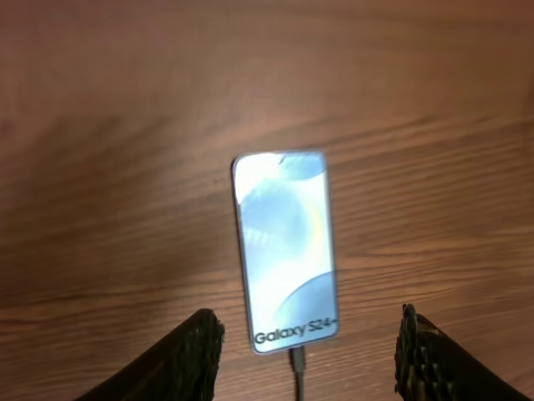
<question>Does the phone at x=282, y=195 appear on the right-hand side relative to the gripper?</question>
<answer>No</answer>
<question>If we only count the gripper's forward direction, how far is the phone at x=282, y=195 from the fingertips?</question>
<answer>188 millimeters forward.</answer>
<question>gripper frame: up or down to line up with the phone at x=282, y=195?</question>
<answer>Down.</answer>
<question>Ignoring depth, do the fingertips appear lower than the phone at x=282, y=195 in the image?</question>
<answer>Yes.</answer>
